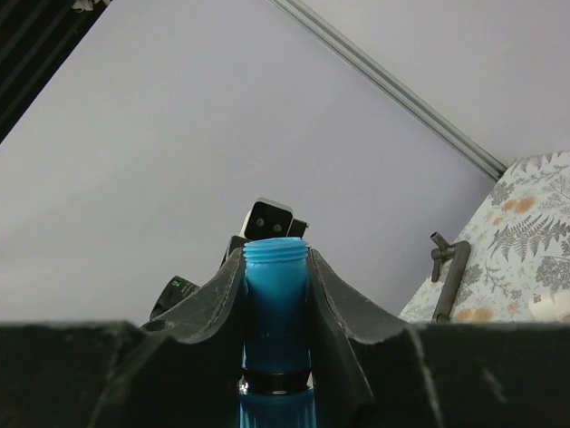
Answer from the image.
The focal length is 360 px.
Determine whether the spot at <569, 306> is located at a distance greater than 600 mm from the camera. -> no
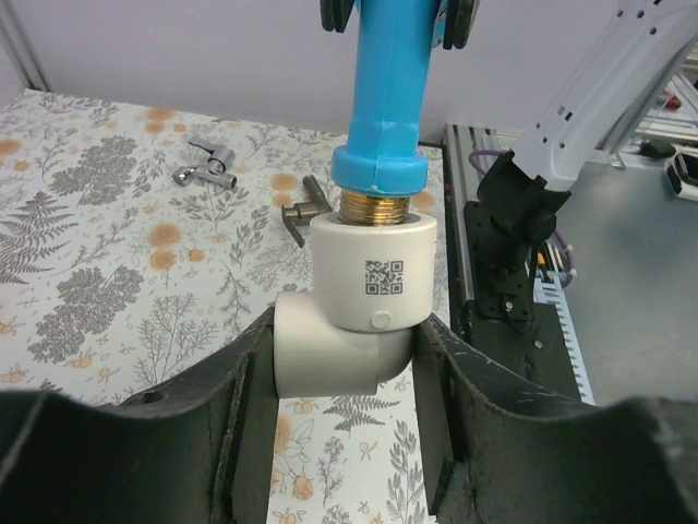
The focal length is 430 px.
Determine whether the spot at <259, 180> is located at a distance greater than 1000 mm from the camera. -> no
